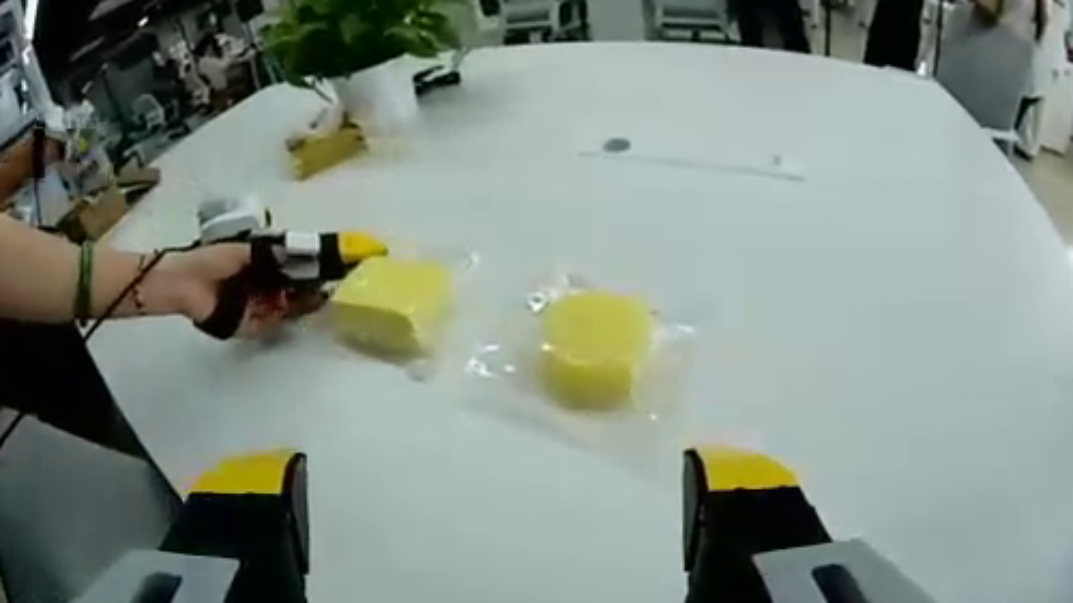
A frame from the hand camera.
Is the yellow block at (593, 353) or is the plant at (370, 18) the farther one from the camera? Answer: plant
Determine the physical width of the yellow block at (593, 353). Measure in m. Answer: 0.071
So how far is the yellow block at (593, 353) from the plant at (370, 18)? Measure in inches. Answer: 25.7
